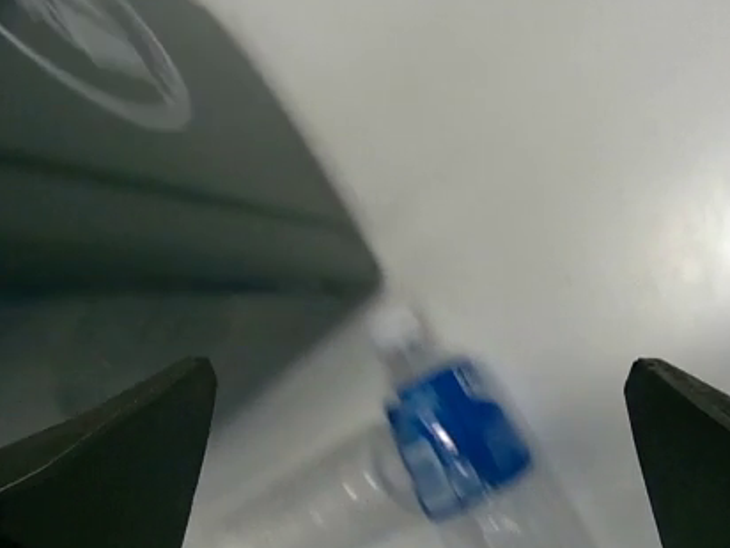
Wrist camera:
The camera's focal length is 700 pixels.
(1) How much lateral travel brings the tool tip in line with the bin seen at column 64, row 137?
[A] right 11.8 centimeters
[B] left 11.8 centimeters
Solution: B
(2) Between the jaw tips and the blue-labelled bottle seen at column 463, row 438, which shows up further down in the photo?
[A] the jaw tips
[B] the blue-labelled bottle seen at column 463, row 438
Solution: B
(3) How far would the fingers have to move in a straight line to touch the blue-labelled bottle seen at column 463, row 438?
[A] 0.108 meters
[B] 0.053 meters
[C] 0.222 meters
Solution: C
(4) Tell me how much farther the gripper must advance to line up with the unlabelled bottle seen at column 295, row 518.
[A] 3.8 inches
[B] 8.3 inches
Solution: A
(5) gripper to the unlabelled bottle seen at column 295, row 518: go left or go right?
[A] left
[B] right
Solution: A
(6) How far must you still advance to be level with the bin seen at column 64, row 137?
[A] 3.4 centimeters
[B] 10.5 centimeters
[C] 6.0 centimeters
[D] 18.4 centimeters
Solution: B
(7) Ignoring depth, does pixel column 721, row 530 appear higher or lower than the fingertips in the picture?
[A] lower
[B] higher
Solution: A
